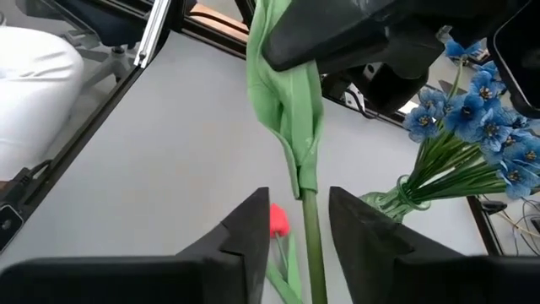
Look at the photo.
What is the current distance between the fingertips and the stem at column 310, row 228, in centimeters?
2.3cm
